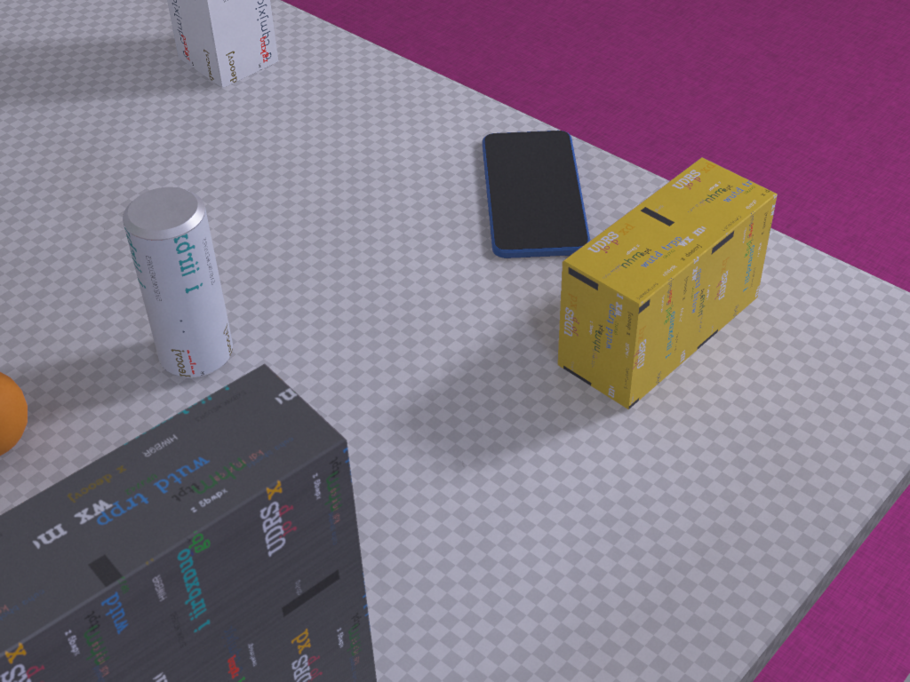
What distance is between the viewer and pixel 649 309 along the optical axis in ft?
2.705

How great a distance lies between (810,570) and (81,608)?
48.6 cm

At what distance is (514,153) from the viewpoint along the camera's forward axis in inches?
42.47

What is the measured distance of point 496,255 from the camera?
996 millimetres

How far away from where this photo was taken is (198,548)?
0.466 meters

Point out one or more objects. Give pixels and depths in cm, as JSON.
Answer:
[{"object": "phone", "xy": [533, 194], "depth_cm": 103.8}]

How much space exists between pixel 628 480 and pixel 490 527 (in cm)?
9.7

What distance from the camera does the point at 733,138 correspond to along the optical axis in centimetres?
269.7

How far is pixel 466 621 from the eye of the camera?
0.762 meters

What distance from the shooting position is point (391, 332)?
93.9 centimetres

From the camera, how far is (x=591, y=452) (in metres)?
0.853

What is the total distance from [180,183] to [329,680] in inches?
23.38

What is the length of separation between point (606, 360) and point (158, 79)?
0.554 metres

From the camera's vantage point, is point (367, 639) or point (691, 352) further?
point (691, 352)

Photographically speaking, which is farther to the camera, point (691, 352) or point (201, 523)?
point (691, 352)

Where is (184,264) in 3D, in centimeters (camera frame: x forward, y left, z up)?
(83.6, 17.5, 5.0)

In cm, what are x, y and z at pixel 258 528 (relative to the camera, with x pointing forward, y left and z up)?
(48.3, 7.4, -7.0)

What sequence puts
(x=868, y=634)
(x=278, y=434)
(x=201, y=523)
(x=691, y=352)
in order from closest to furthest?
1. (x=201, y=523)
2. (x=278, y=434)
3. (x=691, y=352)
4. (x=868, y=634)
